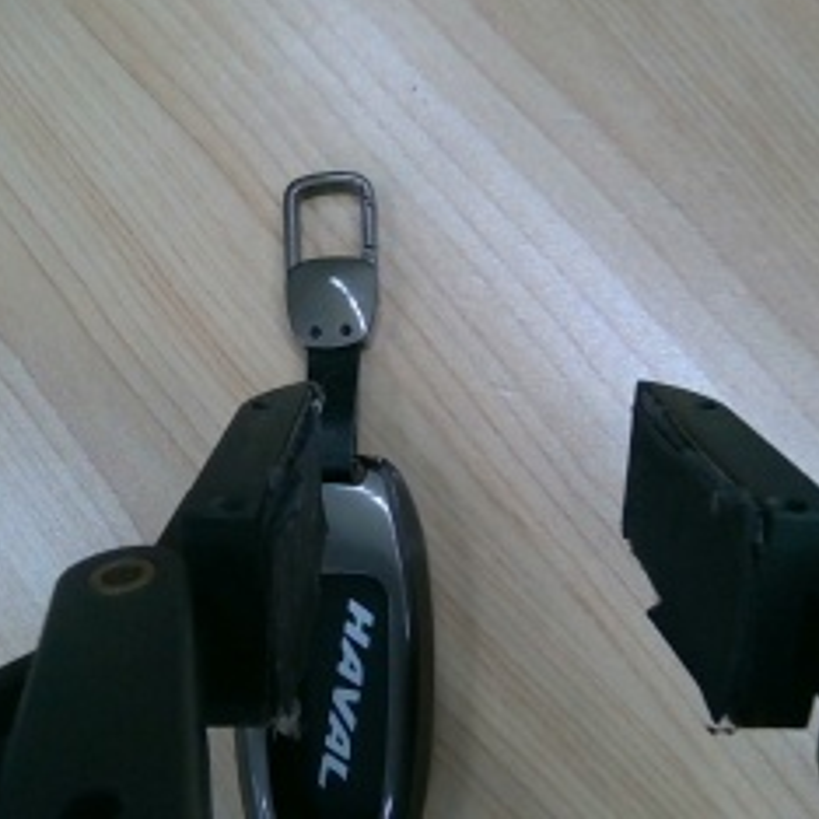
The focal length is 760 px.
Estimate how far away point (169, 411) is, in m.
0.177
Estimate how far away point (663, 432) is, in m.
0.091
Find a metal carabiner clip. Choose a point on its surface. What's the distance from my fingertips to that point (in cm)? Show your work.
Where the fingertips would meet: at (472, 442), depth ≈ 11.2 cm
Metal carabiner clip: at (334, 285), depth ≈ 16.8 cm
Ahead = object depth − fingertip depth = 16.8 − 11.2 = 5.6 cm
Right of the fingertips ≈ -2.6 cm
Down from the fingertips ≈ -3.1 cm
Total distance = √(ahead² + right² + down²) = √(5.6² + (-2.6)² + (-3.1)²) = 6.9 cm
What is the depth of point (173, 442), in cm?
17.6
